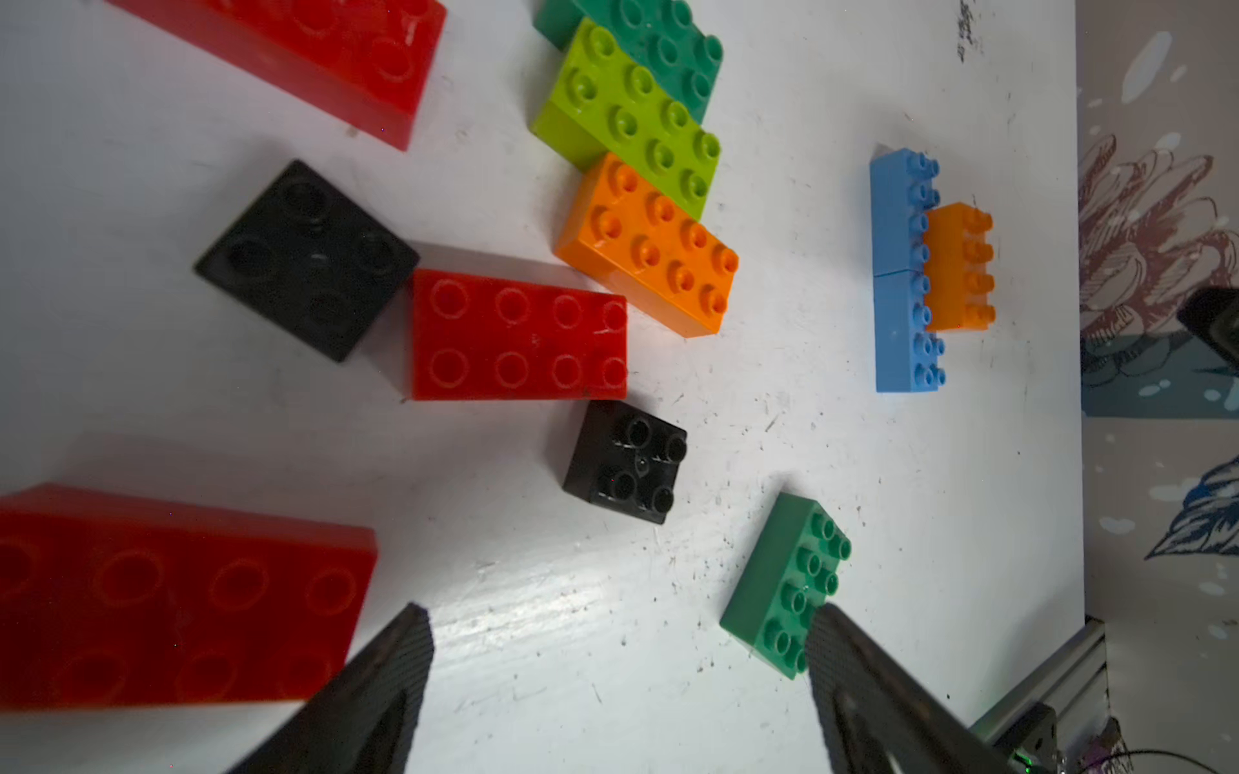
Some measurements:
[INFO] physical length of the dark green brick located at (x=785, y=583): 6 centimetres
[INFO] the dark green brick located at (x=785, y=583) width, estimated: 4 centimetres
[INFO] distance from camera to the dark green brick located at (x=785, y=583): 18 centimetres
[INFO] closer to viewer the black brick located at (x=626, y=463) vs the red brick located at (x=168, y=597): The red brick
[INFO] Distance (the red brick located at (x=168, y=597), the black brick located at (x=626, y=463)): 11 centimetres
